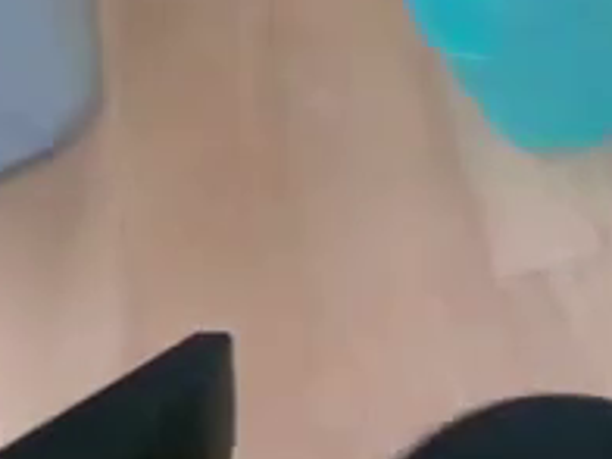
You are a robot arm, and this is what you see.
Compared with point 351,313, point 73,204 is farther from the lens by 0.054 m.
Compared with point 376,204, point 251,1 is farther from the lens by 0.057 m.
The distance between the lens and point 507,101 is 0.225 m.
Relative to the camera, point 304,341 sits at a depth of 0.241 m.
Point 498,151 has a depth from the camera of 0.247 m.
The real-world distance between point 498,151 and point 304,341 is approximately 0.066 m.
